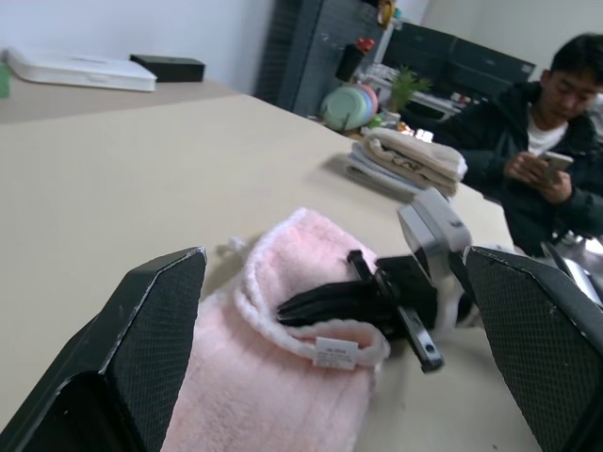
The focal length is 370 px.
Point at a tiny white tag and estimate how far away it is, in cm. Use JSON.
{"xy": [335, 353], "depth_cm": 23.1}
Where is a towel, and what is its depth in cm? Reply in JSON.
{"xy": [254, 395], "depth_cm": 20.5}
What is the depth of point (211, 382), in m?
0.203
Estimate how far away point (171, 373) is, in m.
0.078
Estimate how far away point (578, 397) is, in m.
0.060
